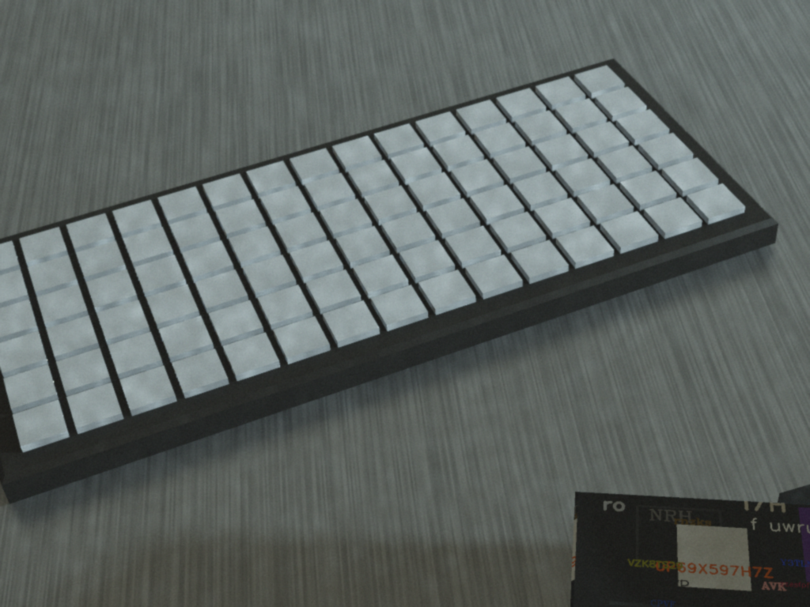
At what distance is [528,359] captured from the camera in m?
0.48

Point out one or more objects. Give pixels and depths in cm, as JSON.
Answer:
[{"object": "keyboard", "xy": [346, 267], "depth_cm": 50.7}]

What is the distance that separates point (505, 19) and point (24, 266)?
0.27m

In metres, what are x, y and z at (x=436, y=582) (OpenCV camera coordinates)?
(0.010, 0.088, 0.416)

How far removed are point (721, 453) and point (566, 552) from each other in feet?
0.22

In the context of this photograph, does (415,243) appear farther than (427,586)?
Yes

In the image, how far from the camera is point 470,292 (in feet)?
1.60

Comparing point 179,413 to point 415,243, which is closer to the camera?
point 179,413

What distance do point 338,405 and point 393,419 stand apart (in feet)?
0.07

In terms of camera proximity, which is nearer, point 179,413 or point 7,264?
point 179,413

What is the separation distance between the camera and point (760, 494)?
43.3 cm

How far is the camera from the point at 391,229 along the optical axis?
1.695ft

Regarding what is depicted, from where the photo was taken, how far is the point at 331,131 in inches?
23.46

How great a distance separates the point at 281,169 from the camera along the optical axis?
550mm

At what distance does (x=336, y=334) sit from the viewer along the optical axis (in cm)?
47.6

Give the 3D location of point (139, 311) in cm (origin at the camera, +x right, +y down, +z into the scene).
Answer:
(-9.8, 0.3, 49.3)

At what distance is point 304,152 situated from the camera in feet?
1.84

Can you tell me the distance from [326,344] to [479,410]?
5.9cm
